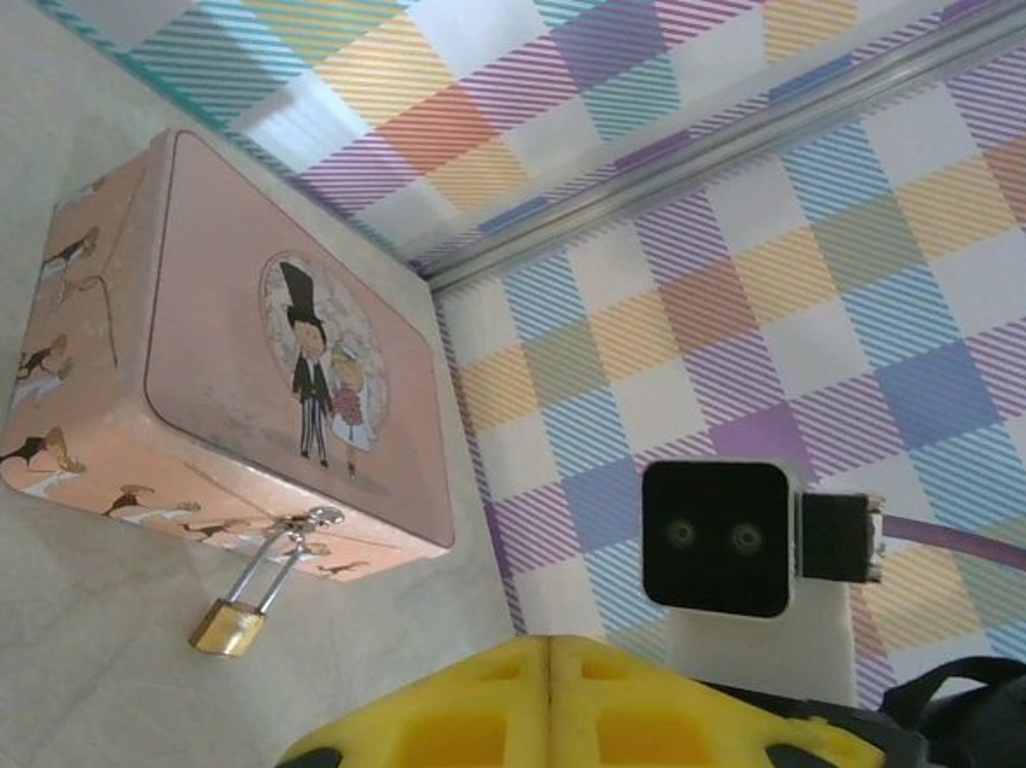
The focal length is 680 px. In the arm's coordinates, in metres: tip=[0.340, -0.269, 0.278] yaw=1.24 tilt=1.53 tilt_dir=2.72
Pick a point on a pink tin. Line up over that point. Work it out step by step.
Pink tin: pixel (217, 384)
Going straight down, the gripper lands: left of the image
Offset right in the image ≈ -0.004 m
Offset up in the image ≈ 0.205 m
Image right, in the arm's axes = (cos(yaw), sin(yaw)) = (cos(1.24), sin(1.24)) = (0.325, 0.946)
Image up, in the arm's axes = (-sin(yaw), cos(yaw)) = (-0.946, 0.325)
Move = offset right · image right + offset up · image up = -0.004 · (0.325, 0.946) + 0.205 · (-0.946, 0.325) = (-0.195, 0.063) m
Target = tip + move = (0.340, -0.269) + (-0.195, 0.063) = (0.145, -0.206) m
Distance to move = √((-0.195)² + 0.063²) = 0.205 m
Lined up before moving (within 0.02 m)? 0.205 ≥ 0.02, so no
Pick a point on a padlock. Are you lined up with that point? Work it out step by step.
Padlock: pixel (232, 621)
Going straight down, the gripper lands: left of the image
Offset right in the image ≈ 0.102 m
Offset up in the image ≈ 0.179 m
Image right, in the arm's axes = (cos(yaw), sin(yaw)) = (cos(1.24), sin(1.24)) = (0.325, 0.946)
Image up, in the arm's axes = (-sin(yaw), cos(yaw)) = (-0.946, 0.325)
Move = offset right · image right + offset up · image up = 0.102 · (0.325, 0.946) + 0.179 · (-0.946, 0.325) = (-0.136, 0.155) m
Target = tip + move = (0.340, -0.269) + (-0.136, 0.155) = (0.204, -0.114) m
Distance to move = √((-0.136)² + 0.155²) = 0.206 m
Lined up (within 0.02 m)? 0.206 ≥ 0.02, so no
